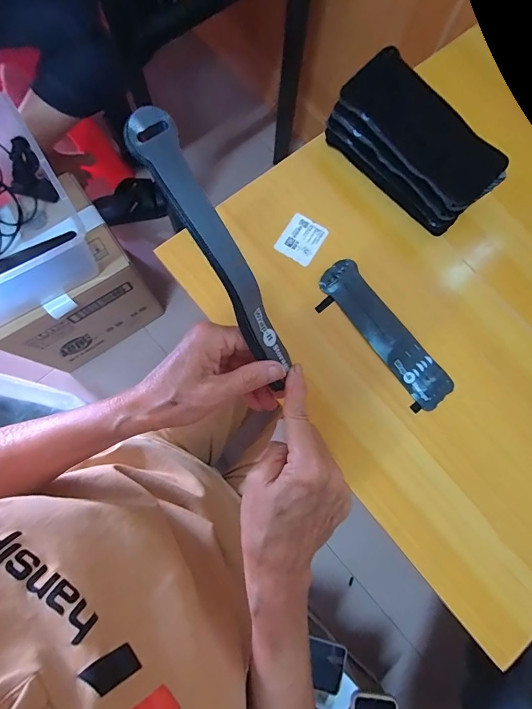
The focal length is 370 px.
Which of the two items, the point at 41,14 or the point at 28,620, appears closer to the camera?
the point at 28,620

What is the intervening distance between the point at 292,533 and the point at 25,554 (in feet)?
0.51

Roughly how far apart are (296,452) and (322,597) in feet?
2.58

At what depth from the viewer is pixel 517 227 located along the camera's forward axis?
19.02 inches

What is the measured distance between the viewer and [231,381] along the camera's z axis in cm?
25.5

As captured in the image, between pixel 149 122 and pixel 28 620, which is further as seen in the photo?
pixel 149 122

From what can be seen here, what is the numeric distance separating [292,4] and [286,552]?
33.96 inches

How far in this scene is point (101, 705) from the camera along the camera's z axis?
0.17 m

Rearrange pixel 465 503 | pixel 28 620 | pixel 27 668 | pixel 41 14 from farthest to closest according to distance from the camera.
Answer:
1. pixel 41 14
2. pixel 465 503
3. pixel 28 620
4. pixel 27 668

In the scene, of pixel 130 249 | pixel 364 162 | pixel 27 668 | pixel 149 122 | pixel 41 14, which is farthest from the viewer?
pixel 130 249

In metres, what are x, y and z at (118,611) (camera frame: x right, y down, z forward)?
(-0.086, 0.149, 0.212)

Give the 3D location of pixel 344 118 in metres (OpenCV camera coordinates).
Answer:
(0.094, -0.284, 0.440)

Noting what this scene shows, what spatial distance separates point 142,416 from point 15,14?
686 millimetres

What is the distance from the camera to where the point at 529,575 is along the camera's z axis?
39.4cm

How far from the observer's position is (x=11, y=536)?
0.685 ft

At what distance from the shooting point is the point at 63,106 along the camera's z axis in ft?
2.22

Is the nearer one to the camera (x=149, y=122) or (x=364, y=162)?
(x=149, y=122)

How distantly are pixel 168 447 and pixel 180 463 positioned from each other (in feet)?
0.10

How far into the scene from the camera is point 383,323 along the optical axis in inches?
17.37

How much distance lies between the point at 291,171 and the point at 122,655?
1.668 ft

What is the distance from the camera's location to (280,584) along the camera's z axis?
238 millimetres

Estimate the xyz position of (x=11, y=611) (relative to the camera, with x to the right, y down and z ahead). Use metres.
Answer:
(-0.125, 0.127, 0.180)

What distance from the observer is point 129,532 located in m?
0.27
